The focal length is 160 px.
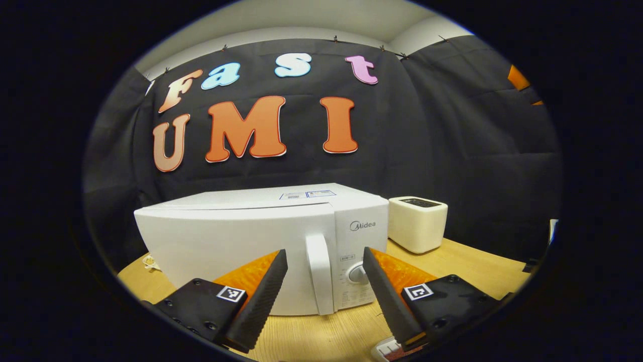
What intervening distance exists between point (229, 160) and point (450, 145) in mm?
1084

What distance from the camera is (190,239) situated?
14.1 cm

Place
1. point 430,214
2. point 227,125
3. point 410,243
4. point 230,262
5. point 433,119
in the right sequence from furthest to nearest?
point 433,119 → point 227,125 → point 410,243 → point 430,214 → point 230,262

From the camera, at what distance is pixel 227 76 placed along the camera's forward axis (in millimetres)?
546

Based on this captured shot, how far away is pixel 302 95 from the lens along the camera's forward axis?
0.62m

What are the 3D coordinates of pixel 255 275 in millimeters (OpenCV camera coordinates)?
(-47, 74, 91)

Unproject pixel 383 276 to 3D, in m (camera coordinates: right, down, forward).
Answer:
(0.042, 0.072, 0.088)

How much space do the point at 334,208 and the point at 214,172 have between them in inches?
24.75

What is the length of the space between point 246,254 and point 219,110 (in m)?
0.72

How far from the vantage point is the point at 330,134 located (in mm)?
665

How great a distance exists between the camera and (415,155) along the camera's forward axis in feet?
2.45

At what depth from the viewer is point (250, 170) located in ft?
1.98

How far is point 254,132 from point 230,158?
155mm

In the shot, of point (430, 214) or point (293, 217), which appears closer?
point (293, 217)

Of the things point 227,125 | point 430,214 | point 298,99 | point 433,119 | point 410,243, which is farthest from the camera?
point 433,119

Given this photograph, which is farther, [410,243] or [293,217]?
[410,243]

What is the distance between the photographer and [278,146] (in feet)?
2.03

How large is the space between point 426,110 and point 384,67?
43.1 centimetres

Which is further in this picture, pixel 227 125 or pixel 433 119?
pixel 433 119

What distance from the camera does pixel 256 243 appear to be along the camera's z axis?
151 mm

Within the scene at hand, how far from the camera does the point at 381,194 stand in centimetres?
71.7

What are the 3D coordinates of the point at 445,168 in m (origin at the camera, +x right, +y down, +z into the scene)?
(0.679, -0.098, 0.686)

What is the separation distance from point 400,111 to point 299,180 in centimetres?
68.7
